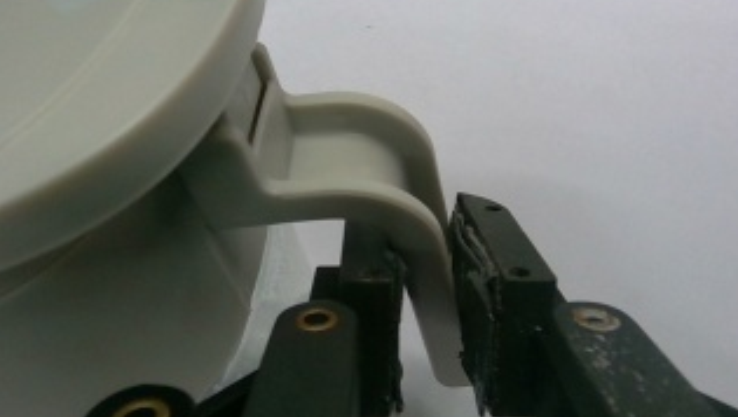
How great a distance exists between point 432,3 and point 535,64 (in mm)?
83

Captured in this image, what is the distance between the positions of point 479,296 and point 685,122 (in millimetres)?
161

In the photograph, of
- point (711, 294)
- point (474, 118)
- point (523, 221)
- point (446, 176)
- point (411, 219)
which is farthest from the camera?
point (474, 118)

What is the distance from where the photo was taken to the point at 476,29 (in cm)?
26.1

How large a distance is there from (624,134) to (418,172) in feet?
0.433

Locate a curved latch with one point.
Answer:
(399,195)

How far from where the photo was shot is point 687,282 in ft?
0.489

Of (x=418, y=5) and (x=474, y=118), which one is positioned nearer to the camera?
(x=474, y=118)

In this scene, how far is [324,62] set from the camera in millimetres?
262

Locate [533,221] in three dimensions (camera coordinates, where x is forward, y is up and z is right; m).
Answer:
(0.174, -0.004, 0.056)

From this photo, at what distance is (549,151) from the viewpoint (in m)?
0.194

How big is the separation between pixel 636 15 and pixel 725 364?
18.3 cm

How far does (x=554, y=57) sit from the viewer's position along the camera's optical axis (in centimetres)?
23.5

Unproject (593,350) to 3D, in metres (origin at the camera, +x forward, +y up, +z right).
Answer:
(0.063, -0.018, 0.028)

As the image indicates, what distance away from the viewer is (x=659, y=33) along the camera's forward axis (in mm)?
235

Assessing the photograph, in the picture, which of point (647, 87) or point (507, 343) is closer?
point (507, 343)

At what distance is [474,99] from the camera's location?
223mm

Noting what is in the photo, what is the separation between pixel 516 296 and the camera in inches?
2.87
